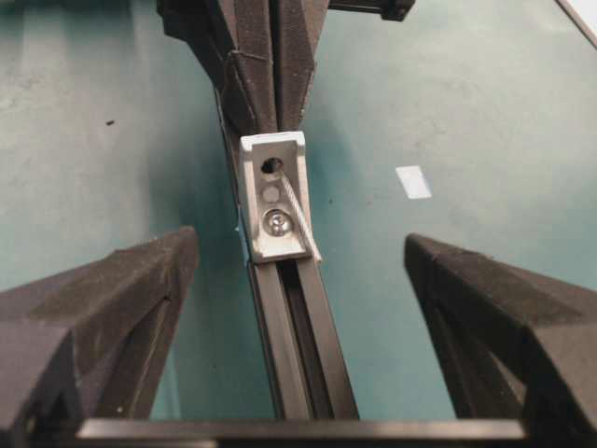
Input: what is distance of the surface at <21, 392> to the camera
Give it in cm. No need to be exact.
Output: The camera is 9 centimetres from the surface at <21, 392>.
Input: How far apart, point to point, are the surface at <227, 242> and the surface at <574, 85>? Give it in cm. No need to be exact.
Output: Around 20 centimetres, point to point.
Input: I want the one farther from the camera, the surface at <227, 242> or the surface at <396, 61>.
Output: It's the surface at <396, 61>.
Input: How far is the surface at <437, 217> from where the picture was taken? Give it in cm. No need to be exact.
Output: Roughly 24 centimetres from the viewpoint.
